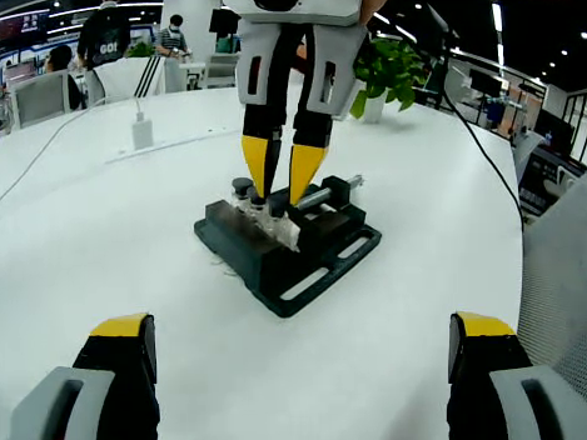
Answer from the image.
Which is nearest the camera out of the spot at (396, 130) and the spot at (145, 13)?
The spot at (396, 130)
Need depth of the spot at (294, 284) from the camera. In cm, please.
22 centimeters
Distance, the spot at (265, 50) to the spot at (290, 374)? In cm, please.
21 centimeters
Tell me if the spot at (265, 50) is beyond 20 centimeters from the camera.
No
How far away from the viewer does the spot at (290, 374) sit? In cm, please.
15 centimeters
